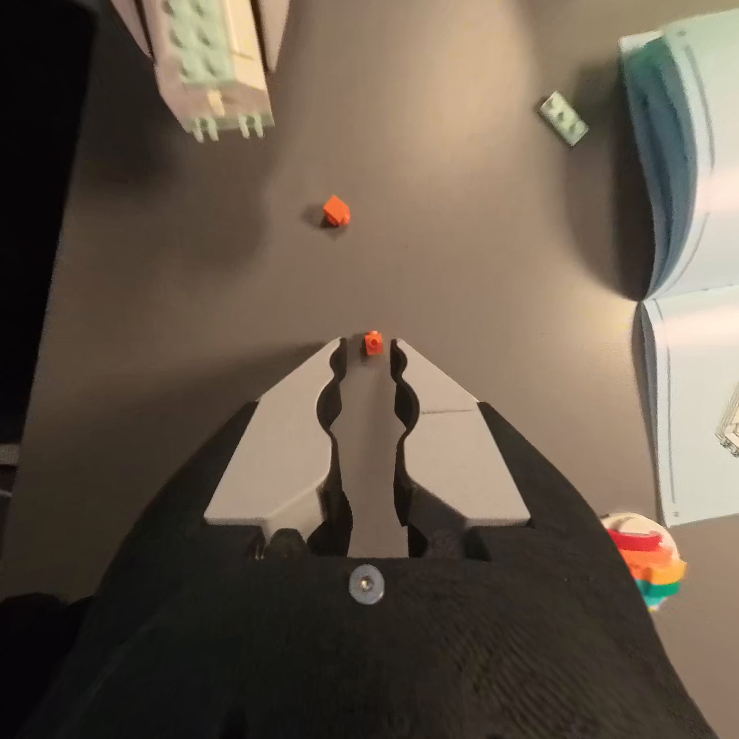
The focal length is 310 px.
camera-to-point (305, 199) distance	15 cm
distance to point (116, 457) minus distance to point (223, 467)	9 cm
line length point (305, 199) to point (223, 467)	13 cm
